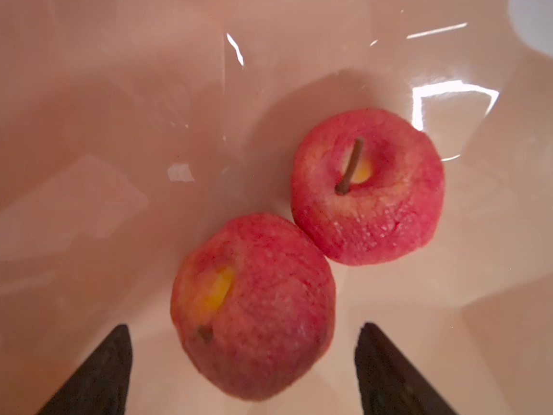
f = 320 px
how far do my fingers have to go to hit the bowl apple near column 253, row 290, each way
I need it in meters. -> right: 0.005 / up: 0.004 / forward: 0.017
